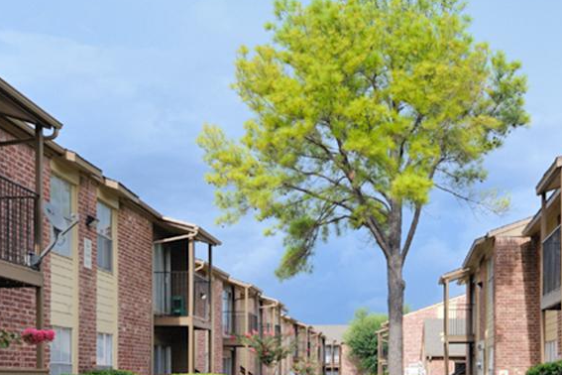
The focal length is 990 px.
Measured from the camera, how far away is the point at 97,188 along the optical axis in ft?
81.6

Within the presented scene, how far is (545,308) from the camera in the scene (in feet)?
72.6

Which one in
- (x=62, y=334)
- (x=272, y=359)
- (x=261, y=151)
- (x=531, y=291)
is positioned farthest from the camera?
(x=272, y=359)

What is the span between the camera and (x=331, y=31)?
25428 millimetres

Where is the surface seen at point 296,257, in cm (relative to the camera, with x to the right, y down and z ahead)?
(46, 201, 2850)

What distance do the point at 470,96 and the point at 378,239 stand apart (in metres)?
4.47

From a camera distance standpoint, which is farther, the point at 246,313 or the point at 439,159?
the point at 246,313

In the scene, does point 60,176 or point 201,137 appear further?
point 201,137

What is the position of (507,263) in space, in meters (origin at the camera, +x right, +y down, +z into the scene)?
(7.28, 2.43, 31.50)

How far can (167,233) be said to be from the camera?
32.3 metres

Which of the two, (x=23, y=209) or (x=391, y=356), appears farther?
(x=391, y=356)

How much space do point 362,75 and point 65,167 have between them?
798 cm

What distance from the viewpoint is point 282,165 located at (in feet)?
86.0

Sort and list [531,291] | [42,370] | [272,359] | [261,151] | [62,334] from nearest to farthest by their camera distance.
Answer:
[42,370], [62,334], [261,151], [531,291], [272,359]

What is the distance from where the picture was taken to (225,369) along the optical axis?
47.5 metres

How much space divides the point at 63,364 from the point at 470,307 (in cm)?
2357

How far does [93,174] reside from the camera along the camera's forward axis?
23.6m

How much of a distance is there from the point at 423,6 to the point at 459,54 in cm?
162

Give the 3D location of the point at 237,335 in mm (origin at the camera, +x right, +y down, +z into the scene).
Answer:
(-1936, 6611, 44217)

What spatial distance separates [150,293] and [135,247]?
192 centimetres

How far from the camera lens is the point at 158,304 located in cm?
3085

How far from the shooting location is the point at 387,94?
25.2m

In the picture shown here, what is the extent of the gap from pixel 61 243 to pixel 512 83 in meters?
12.9
